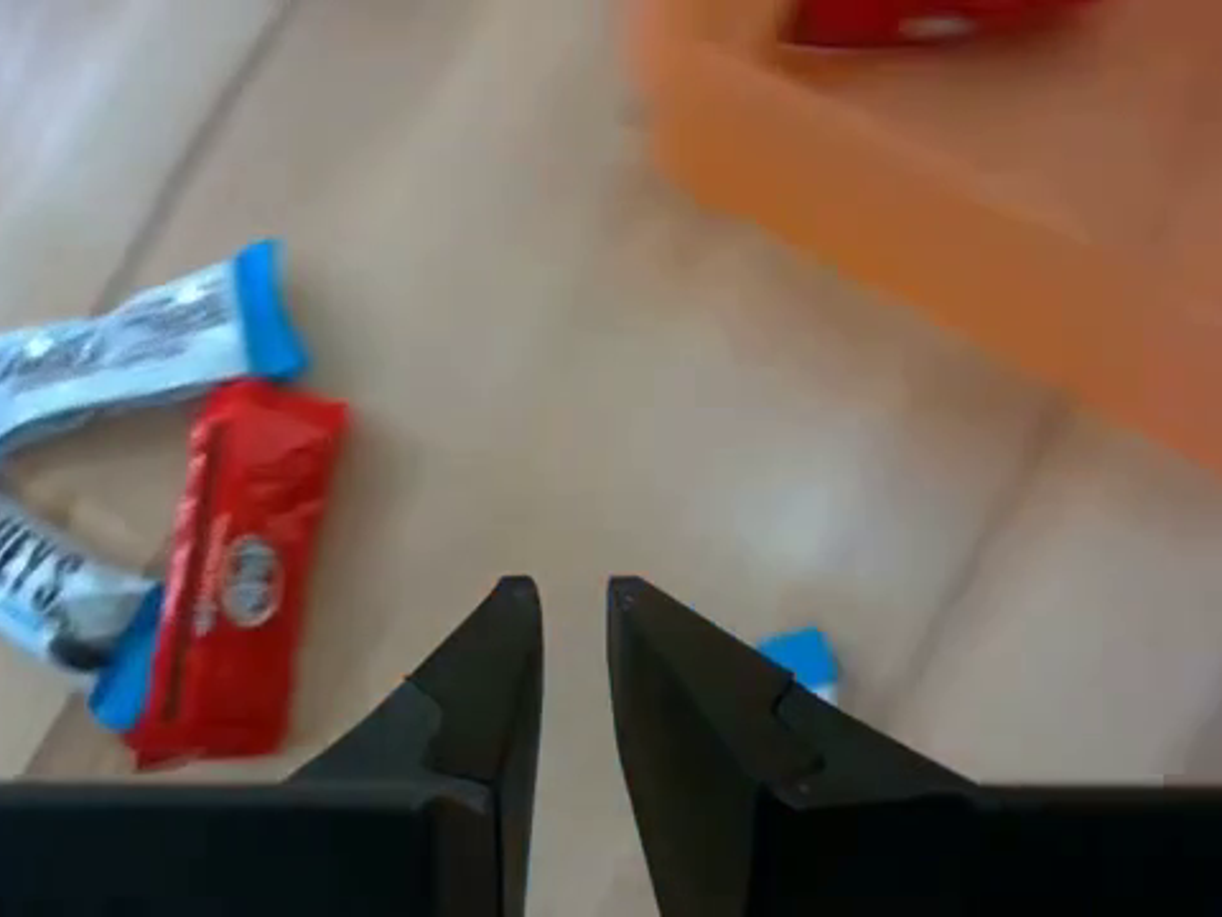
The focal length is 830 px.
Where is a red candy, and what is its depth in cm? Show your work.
Pixel: (268, 434)
Endpoints: (201, 754), (280, 388)
Size in pixels = √((280 - 201)² + (754 - 388)²) = 374 px
True size ≈ 8.3 cm
Depth = focal length × true size / size in pixels = 830 × 8.3 / 374 = 18.4 cm
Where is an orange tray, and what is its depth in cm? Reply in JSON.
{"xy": [1042, 177], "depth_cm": 18.6}
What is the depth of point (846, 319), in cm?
18.9
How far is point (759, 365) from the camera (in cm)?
19.0
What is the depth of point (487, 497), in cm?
19.4
